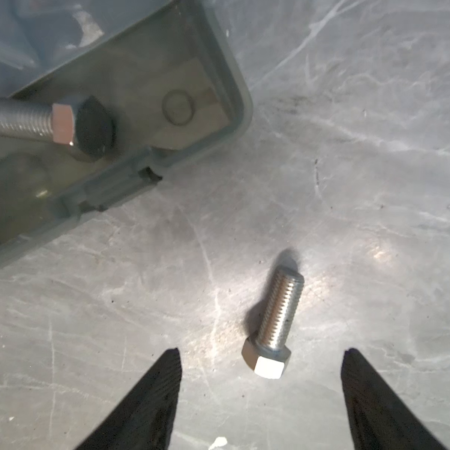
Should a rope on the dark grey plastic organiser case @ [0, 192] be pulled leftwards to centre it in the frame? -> no
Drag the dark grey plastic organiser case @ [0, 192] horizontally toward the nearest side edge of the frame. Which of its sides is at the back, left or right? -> right
